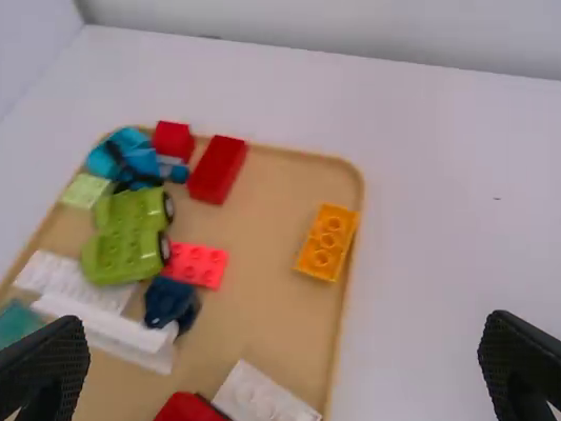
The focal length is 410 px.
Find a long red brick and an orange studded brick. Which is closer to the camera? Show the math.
Long red brick: pixel (218, 168), depth ≈ 36.9 cm
Orange studded brick: pixel (326, 242), depth ≈ 32.4 cm
Comparison: 32.4 < 36.9
Closer to the camera: orange studded brick
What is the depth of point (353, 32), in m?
0.500
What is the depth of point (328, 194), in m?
0.372
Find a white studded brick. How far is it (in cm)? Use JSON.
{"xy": [265, 402], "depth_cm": 26.3}
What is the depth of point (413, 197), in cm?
37.0
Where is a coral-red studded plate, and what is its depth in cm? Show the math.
Location: (197, 263)
Endpoints: (169, 257), (223, 271)
Apparent size = √((223 - 169)² + (271 - 257)²) = 56 px
Physical size ≈ 4.5 cm
Depth = focal length × physical size / apparent size = 410 × 4.5 / 56 = 32.9 cm
